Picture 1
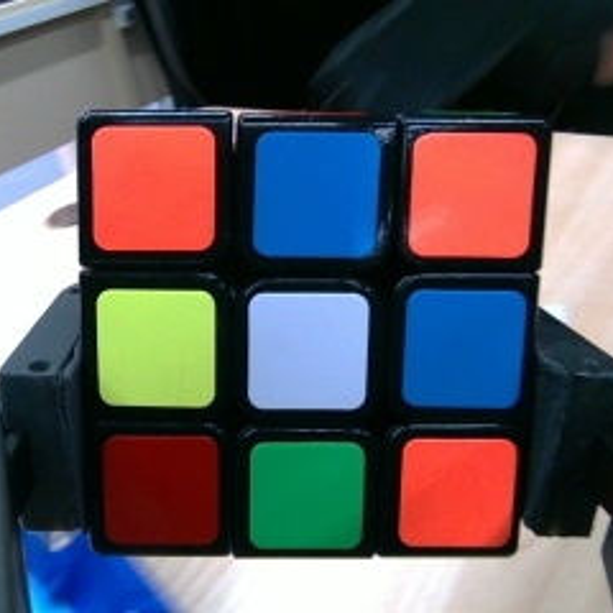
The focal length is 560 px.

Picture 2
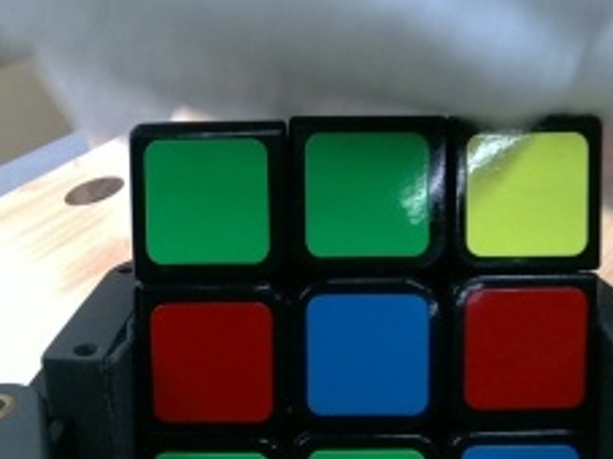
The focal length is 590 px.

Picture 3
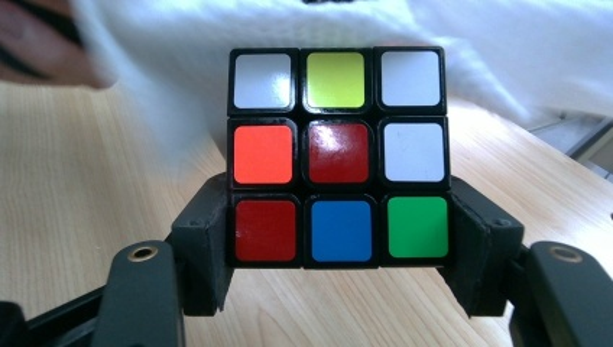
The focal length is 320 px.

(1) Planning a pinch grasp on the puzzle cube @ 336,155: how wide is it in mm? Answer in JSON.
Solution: {"result_mm": 57}
